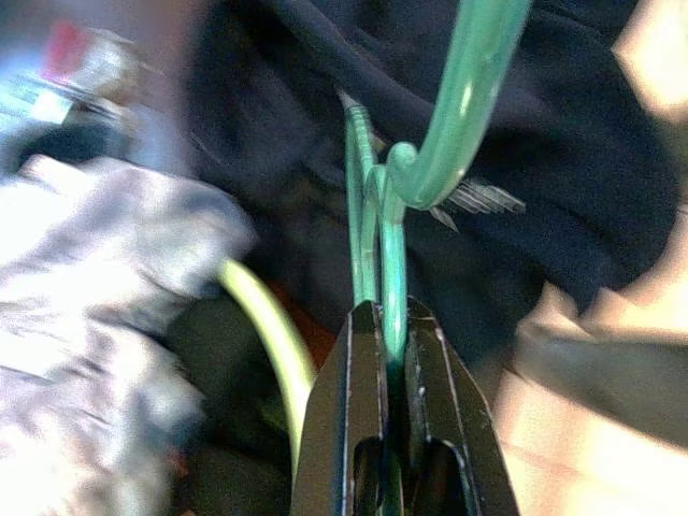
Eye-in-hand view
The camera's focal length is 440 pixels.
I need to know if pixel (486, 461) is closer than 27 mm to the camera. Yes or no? no
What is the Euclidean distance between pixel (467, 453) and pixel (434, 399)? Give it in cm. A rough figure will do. 1 cm
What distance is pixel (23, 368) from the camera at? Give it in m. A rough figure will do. 0.20 m
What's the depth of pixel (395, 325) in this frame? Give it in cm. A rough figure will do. 9 cm
